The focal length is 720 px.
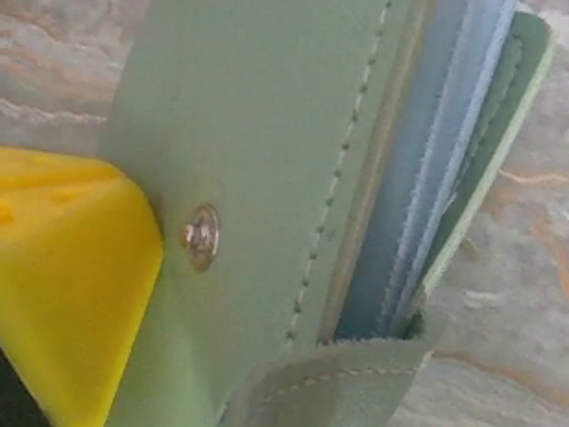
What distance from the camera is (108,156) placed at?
0.456 ft

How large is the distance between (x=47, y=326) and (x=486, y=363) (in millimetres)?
74

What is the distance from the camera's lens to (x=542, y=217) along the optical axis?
12.7cm

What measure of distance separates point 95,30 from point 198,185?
0.056 m

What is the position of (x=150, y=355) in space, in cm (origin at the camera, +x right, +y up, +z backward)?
(-2.3, -2.4, -12.0)

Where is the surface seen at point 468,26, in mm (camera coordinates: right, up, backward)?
(25, 26, -102)

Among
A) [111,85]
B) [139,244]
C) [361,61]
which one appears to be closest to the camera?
[361,61]

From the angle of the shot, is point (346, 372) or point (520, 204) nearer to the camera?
point (346, 372)

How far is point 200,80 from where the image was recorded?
0.116 metres

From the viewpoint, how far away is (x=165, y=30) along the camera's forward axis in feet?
0.420

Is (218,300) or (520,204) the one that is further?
(520,204)

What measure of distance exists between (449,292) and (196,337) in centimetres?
4.7

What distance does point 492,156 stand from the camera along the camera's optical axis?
0.113m

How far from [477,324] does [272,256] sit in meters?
0.048

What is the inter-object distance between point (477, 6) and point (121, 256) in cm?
6.5

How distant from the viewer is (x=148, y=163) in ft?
0.414

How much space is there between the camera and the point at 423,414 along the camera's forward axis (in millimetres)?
127

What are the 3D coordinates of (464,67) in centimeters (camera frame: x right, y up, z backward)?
(2.5, 2.0, -10.2)

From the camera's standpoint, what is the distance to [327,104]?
0.306ft

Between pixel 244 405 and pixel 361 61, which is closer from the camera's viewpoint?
pixel 244 405

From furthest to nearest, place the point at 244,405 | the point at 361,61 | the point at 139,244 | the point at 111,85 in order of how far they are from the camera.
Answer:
1. the point at 111,85
2. the point at 139,244
3. the point at 361,61
4. the point at 244,405

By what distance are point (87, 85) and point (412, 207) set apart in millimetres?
80

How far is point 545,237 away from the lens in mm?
126
